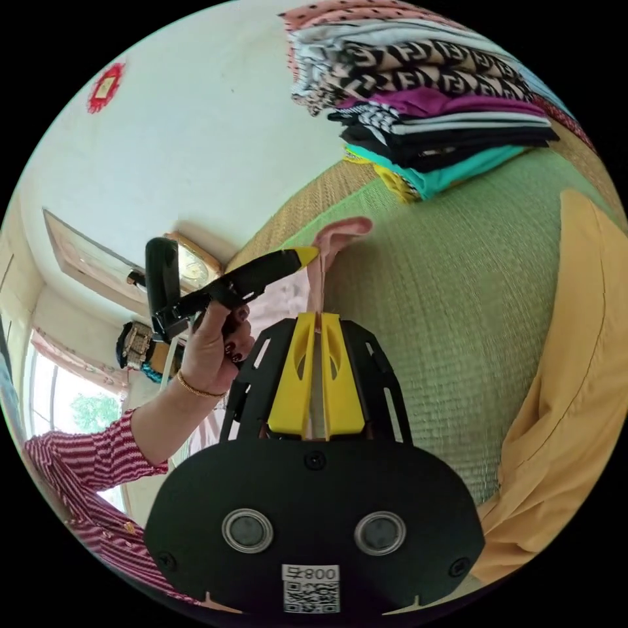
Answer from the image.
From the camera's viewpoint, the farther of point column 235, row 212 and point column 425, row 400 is point column 235, row 212.
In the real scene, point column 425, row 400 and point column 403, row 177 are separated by 10.6 inches, point to point.
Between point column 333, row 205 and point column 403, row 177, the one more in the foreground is point column 403, row 177.
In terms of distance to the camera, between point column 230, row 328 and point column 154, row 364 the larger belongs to point column 154, row 364.
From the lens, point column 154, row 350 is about 61.3 inches away.
